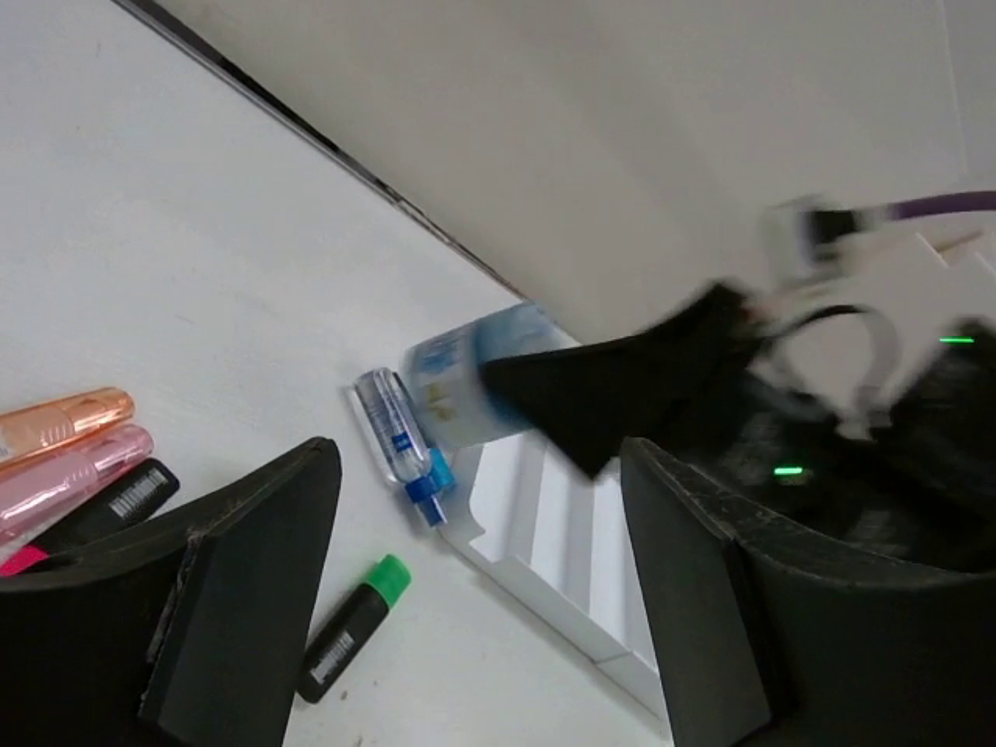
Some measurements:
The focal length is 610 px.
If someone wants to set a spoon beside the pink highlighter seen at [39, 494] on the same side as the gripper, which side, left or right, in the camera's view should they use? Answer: right
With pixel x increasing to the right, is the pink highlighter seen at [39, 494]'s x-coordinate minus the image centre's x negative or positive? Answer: negative
